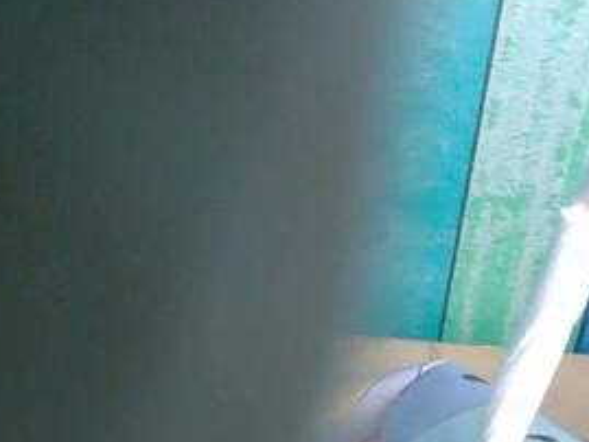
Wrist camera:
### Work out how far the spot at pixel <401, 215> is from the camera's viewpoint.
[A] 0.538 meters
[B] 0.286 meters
A

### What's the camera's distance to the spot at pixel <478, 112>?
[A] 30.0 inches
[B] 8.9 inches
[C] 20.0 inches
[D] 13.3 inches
C

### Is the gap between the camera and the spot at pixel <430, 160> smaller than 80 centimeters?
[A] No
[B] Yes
B

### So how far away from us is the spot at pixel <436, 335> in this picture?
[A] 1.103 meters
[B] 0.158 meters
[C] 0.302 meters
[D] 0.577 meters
D

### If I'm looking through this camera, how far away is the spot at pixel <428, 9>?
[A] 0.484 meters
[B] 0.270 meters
A

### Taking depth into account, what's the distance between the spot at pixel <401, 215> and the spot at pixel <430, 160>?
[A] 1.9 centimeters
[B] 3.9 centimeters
B

